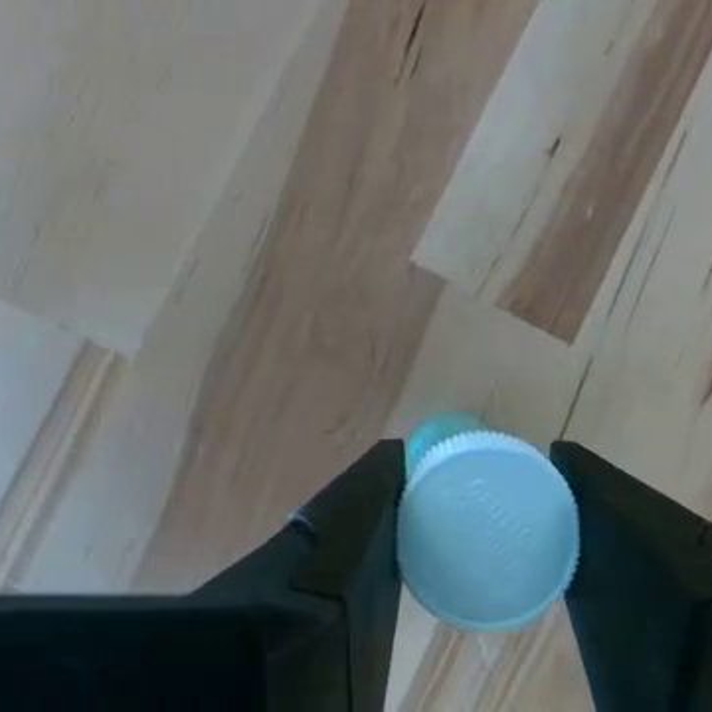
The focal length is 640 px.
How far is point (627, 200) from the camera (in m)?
0.163
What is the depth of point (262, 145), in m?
0.149
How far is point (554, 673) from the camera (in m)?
0.166
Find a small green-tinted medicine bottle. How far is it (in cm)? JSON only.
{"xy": [483, 533], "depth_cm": 8.8}
